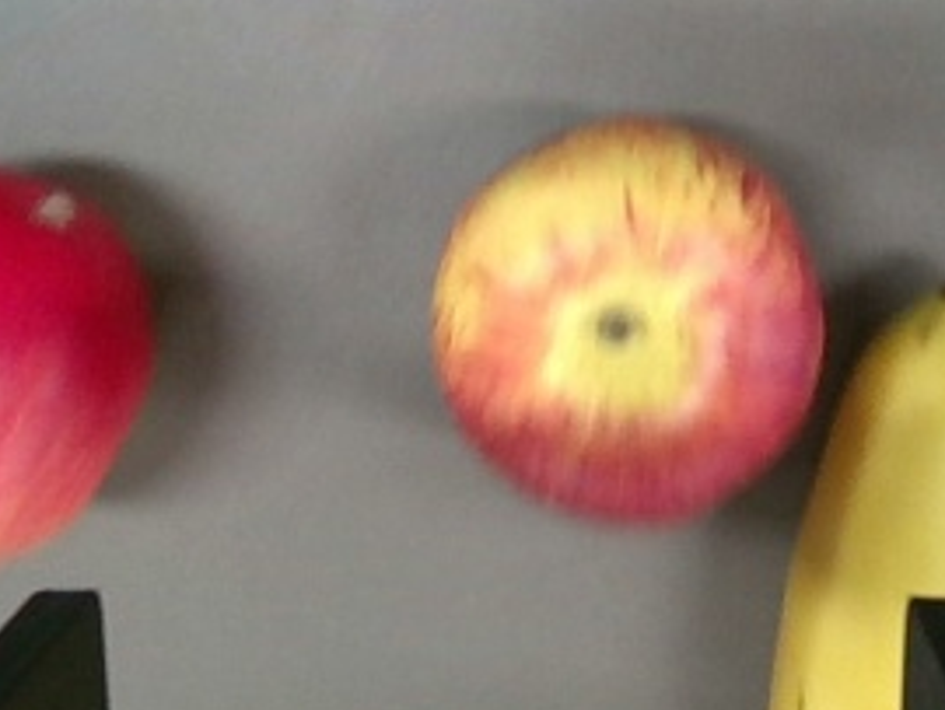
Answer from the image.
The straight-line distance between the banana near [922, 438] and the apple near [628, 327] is 6.9 centimeters.
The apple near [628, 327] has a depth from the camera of 23.6 centimeters.
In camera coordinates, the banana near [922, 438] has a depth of 26.4 centimeters.
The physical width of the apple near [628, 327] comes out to 6.9 centimeters.
